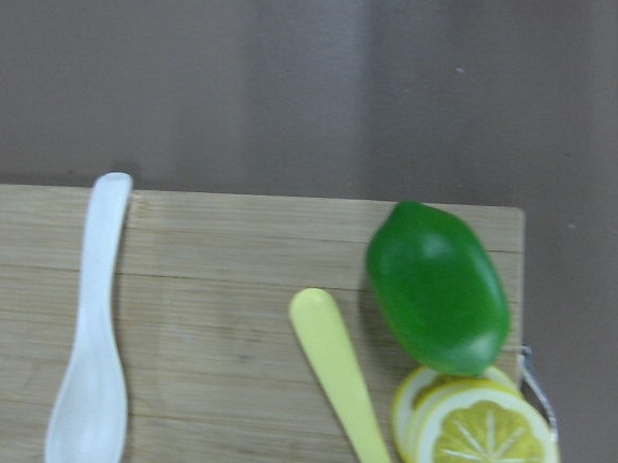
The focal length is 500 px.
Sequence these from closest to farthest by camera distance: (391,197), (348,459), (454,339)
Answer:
(454,339) → (348,459) → (391,197)

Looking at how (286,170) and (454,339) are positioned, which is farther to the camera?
(286,170)

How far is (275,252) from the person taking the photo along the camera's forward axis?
23.5 centimetres

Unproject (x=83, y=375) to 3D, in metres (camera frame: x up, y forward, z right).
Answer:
(-0.068, 0.230, -0.106)

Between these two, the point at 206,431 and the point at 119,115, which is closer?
the point at 206,431

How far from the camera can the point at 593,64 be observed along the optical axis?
24.3 centimetres

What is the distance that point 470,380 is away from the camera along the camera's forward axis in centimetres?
21.2

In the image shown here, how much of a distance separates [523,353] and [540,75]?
0.135 meters

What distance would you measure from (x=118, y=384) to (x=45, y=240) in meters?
0.081

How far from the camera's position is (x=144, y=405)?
23.7 centimetres

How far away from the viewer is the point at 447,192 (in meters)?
0.246

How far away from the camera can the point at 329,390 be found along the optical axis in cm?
22.1

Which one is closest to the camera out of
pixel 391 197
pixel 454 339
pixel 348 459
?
pixel 454 339

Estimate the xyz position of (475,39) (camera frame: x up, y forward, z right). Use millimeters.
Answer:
(96, 249, 83)

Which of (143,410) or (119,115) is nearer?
(143,410)

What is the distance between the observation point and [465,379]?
0.213 meters

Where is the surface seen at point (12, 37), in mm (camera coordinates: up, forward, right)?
(108, 272, -165)

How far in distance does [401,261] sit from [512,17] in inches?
5.81

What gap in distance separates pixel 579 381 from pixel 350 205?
137 millimetres

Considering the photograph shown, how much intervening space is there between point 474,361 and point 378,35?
0.538ft

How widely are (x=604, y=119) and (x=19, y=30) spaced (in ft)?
1.015

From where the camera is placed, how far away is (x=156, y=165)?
0.261 metres

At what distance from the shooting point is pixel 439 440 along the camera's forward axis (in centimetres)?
20.9
